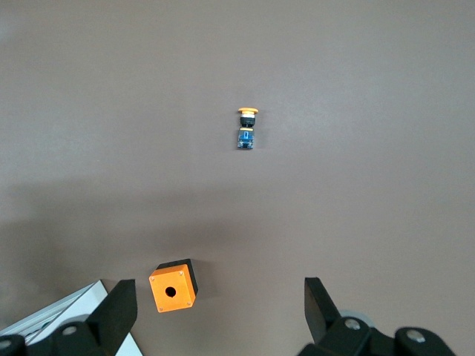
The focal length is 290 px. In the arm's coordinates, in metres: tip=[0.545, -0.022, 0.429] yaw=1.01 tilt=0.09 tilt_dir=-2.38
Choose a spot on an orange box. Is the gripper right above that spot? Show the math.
Orange box: pixel (174, 285)
Spot straight below the gripper: (249, 188)
Error right in the picture ≈ -0.148 m
Error up in the picture ≈ -0.183 m
Picture right, in the arm's axes = (cos(yaw), sin(yaw)) = (cos(1.01), sin(1.01)) = (0.532, 0.847)
Picture up, in the arm's axes = (-sin(yaw), cos(yaw)) = (-0.847, 0.532)
Move = error right × picture right + error up × picture up = -0.148 × (0.532, 0.847) + (-0.183) × (-0.847, 0.532) = (0.076, -0.223) m
Target = tip + move = (0.545, -0.022) + (0.076, -0.223) = (0.621, -0.245) m
Length of the move = √(0.076² + (-0.223)²) = 0.236 m
Lined up (within 0.02 m)? 0.236 ≥ 0.02, so no
